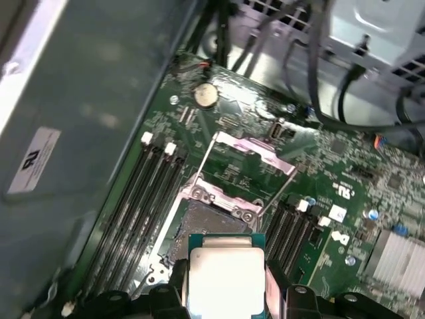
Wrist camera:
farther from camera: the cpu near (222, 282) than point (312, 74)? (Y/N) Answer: N.
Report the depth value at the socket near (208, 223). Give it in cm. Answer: 22.1 cm.
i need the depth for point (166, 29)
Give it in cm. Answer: 19.2 cm.
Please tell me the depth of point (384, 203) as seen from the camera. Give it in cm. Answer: 22.9 cm.
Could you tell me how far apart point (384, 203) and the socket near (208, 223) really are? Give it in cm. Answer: 15.6 cm.
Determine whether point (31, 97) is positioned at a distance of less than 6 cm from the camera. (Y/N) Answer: N.
